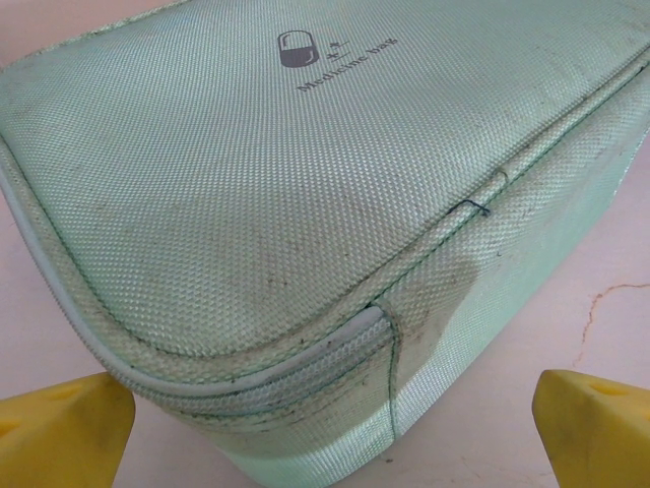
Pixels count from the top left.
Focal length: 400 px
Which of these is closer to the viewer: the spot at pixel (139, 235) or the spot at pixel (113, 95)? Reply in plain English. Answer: Of the spot at pixel (139, 235) and the spot at pixel (113, 95), the camera is closer to the spot at pixel (139, 235).
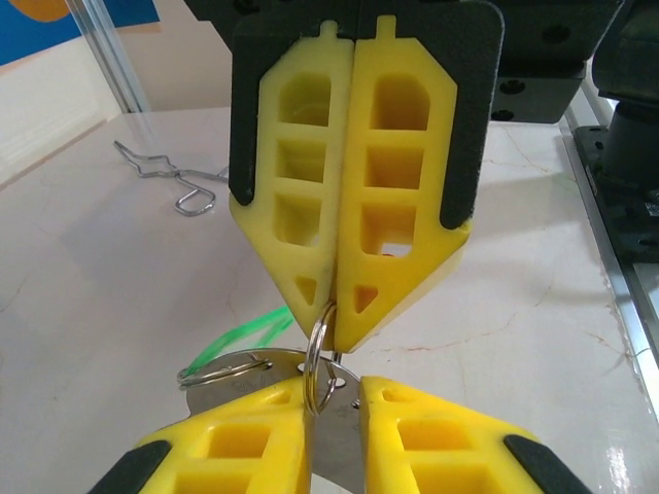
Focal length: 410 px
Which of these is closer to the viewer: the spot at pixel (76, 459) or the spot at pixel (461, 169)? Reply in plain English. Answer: Of the spot at pixel (76, 459) and the spot at pixel (461, 169), the camera is closer to the spot at pixel (461, 169).
